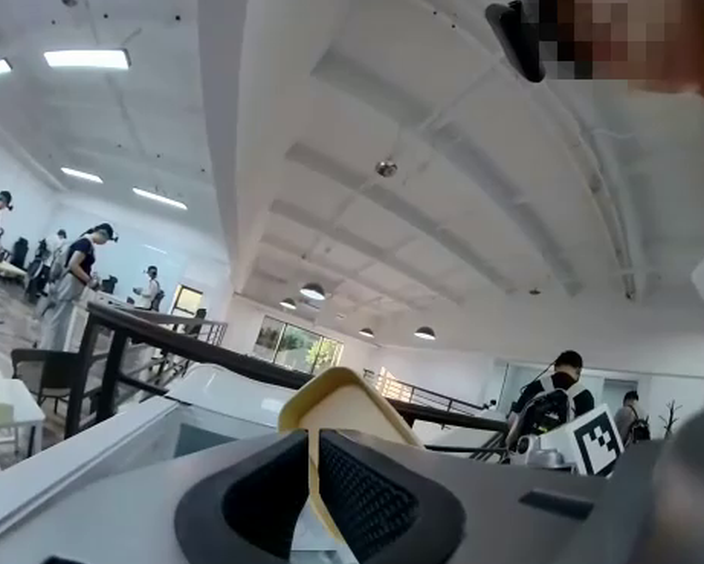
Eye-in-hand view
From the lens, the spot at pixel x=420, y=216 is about 4.01 m away.
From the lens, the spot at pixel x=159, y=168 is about 3.59 m away.
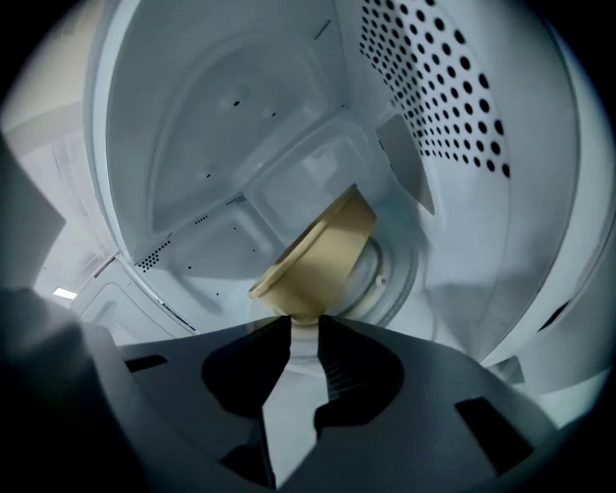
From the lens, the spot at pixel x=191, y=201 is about 0.19 m away.
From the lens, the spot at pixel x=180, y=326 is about 0.15 m away.
